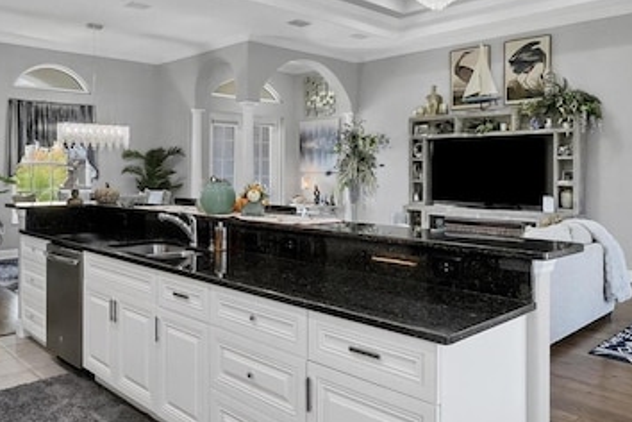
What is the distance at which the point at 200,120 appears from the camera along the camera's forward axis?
28.4 feet

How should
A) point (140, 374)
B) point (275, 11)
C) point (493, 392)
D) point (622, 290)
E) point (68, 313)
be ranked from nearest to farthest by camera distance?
point (493, 392), point (140, 374), point (68, 313), point (622, 290), point (275, 11)

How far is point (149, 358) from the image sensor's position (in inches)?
113

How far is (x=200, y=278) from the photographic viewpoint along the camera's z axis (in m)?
2.53

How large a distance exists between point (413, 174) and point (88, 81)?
16.8 ft

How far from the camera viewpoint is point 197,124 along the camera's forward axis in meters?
8.61

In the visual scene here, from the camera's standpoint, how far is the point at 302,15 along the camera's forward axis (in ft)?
21.6

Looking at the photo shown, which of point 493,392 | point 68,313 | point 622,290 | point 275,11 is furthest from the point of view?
point 275,11

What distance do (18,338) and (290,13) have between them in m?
4.39

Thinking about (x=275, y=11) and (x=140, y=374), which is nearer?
(x=140, y=374)

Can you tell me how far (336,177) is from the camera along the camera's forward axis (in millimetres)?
9225

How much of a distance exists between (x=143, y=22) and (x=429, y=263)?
572 cm

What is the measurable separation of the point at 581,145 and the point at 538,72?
1.03 m

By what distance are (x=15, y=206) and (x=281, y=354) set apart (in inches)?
122

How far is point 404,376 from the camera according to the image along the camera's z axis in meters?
1.84

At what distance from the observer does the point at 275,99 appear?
35.2 feet

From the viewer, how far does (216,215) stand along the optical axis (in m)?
3.48

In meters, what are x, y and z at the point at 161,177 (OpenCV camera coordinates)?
(-2.45, -0.53, 8.86)

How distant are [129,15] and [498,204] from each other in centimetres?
512

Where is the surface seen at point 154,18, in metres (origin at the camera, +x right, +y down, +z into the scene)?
(-1.97, -2.34, 6.68)

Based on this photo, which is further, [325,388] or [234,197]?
[234,197]

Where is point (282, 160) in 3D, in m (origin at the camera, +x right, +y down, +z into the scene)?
(-0.65, -0.98, 10.86)

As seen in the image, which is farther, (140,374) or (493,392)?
(140,374)
